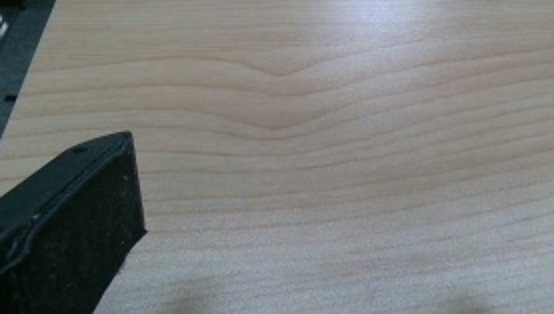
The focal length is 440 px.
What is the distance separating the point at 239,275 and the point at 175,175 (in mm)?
41

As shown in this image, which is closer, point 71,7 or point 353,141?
point 353,141

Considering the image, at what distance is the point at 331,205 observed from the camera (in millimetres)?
137

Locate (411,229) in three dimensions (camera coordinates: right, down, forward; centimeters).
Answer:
(4.1, 2.2, 13.1)

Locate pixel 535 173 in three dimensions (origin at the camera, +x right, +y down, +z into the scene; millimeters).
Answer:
(88, 6, 141)

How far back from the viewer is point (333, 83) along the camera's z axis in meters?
0.168

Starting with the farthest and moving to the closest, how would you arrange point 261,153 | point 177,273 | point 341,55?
point 341,55 > point 261,153 > point 177,273

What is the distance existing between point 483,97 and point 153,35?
0.137m

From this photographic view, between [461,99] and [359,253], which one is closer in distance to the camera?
[359,253]

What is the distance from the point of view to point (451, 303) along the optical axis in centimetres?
11.8

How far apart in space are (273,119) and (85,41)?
0.291 feet

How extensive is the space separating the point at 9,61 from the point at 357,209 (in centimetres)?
132.2

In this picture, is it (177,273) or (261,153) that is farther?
(261,153)

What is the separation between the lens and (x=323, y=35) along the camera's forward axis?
0.184 meters

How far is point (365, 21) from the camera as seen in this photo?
0.189m

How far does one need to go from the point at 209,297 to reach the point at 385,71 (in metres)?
0.107

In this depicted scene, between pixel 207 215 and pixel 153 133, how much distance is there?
0.039 meters

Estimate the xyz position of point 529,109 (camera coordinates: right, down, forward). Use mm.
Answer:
(96, -18, 157)

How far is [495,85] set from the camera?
0.542 ft

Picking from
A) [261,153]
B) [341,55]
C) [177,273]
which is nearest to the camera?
[177,273]

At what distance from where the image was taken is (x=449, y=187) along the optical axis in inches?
5.49

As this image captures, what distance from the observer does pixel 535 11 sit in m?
0.191

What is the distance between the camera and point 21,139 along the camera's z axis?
0.153 metres
